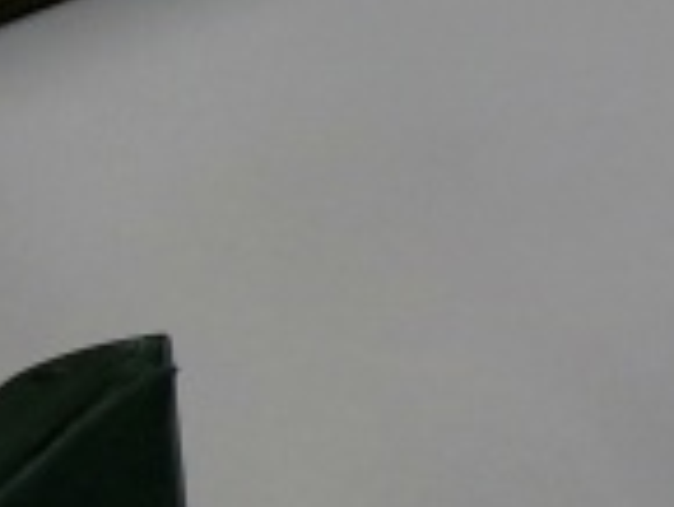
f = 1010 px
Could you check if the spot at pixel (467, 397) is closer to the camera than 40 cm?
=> yes
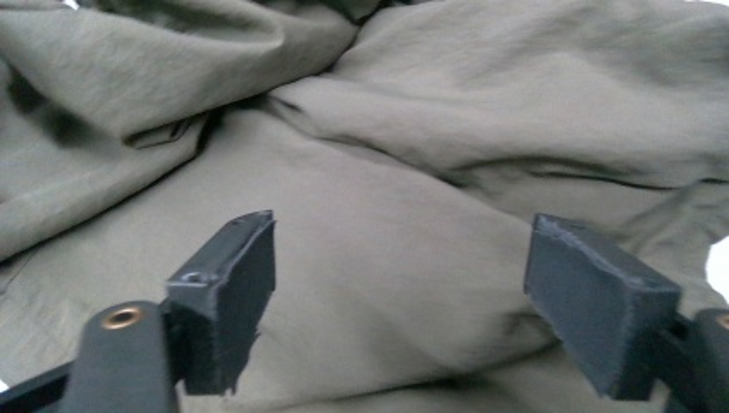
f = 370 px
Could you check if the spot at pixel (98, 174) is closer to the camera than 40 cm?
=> yes
